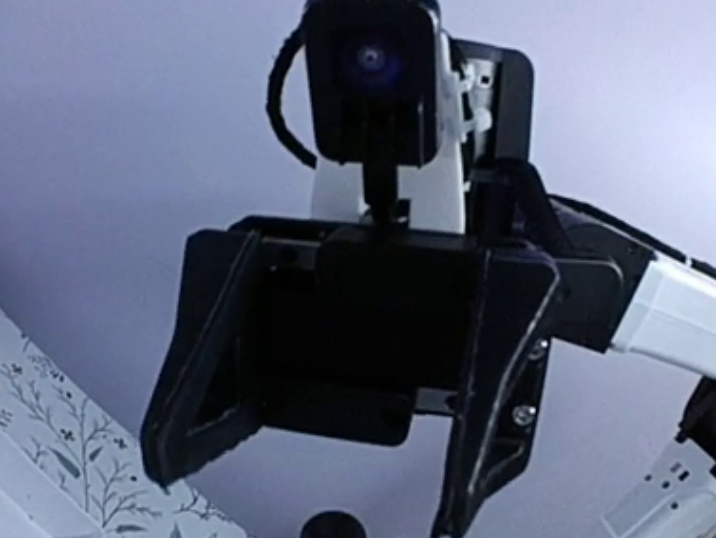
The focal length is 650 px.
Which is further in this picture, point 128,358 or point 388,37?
point 128,358

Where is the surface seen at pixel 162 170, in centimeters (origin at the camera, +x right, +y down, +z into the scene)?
(-18.6, -9.4, 59.2)

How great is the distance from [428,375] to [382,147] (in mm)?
71

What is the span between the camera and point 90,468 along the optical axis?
480 millimetres

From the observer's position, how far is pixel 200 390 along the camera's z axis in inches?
5.81

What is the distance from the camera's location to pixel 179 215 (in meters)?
0.598

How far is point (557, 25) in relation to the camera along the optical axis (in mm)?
571

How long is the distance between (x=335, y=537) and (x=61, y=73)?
1.984 ft

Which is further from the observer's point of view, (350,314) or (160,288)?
(160,288)

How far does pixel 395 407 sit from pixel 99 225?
1.594 ft

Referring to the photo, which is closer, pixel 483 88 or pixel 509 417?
pixel 509 417

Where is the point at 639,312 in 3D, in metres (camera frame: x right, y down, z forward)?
(0.138, 0.022, 0.298)

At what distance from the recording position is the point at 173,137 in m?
0.589

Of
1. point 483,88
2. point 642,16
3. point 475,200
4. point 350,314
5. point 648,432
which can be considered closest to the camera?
point 350,314

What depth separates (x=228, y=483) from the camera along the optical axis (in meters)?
0.644

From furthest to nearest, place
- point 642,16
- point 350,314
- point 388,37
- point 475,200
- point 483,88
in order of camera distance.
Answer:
point 642,16
point 475,200
point 483,88
point 350,314
point 388,37

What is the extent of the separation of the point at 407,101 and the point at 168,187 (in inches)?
18.36

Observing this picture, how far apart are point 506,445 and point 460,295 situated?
0.148 feet

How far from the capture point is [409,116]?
0.175m

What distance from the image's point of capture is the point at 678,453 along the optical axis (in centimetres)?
42.4

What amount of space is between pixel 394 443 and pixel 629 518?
0.309 meters

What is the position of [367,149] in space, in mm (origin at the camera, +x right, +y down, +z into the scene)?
(3, -34, 183)

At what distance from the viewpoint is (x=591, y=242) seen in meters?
0.276
